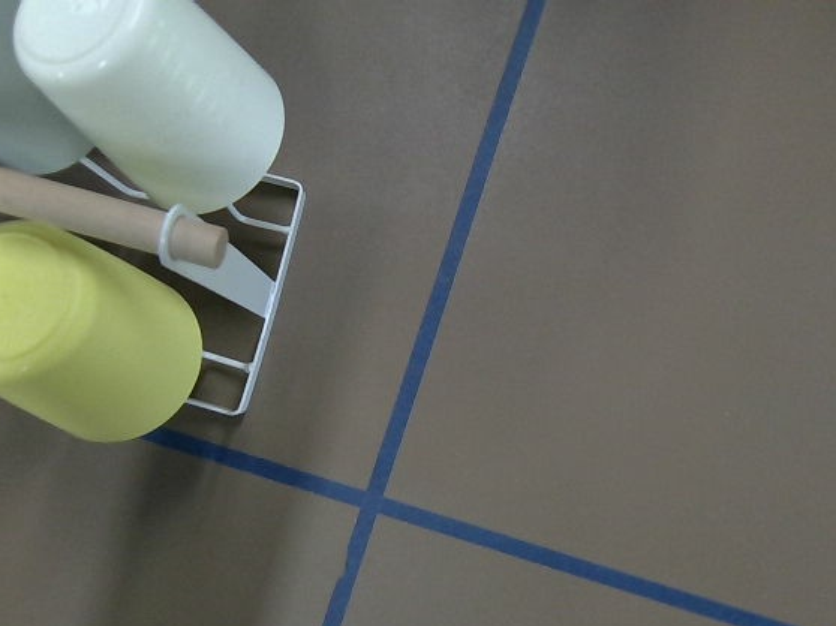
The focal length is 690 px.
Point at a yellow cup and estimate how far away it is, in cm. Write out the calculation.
Location: (50, 321)
Edges: (25, 409), (104, 251)
Span in the image = √((104 - 25)² + (409 - 251)²) = 177 px
Actual span ≈ 6.2 cm
Distance from the camera = focal length · actual span / span in the image = 690 · 6.2 / 177 = 24.2 cm
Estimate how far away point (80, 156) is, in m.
0.303
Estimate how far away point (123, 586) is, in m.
0.379
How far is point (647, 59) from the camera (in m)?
0.393
